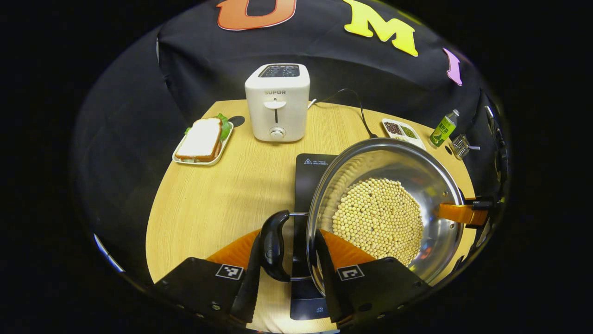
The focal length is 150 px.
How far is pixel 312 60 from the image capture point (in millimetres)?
374

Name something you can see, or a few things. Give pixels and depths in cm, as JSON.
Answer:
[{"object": "black induction cooktop", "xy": [311, 178], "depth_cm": 23.3}, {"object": "steel pot", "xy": [407, 162], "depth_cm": 19.6}, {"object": "tray", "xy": [225, 141], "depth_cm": 31.3}, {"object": "white toaster", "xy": [277, 102], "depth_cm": 23.1}]

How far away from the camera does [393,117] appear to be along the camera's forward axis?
1.522 ft

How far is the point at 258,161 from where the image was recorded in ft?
0.992

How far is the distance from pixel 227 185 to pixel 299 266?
0.208 m

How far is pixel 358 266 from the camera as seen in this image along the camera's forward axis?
66mm

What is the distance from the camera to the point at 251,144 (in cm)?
33.1

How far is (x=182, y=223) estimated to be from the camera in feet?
0.679

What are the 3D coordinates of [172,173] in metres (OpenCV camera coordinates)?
(-0.294, 0.014, 0.267)

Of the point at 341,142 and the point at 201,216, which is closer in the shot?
the point at 201,216

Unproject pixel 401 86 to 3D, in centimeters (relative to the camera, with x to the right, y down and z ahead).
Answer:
(45.2, -39.7, 41.0)

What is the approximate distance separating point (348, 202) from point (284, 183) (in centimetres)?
12.6

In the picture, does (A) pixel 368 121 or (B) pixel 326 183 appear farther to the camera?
(A) pixel 368 121

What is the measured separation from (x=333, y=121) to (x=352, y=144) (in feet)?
0.343

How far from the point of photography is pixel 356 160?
186 millimetres

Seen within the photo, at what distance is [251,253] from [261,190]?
176mm

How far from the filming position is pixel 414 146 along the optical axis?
0.586ft

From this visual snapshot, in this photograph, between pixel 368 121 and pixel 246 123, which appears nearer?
pixel 246 123
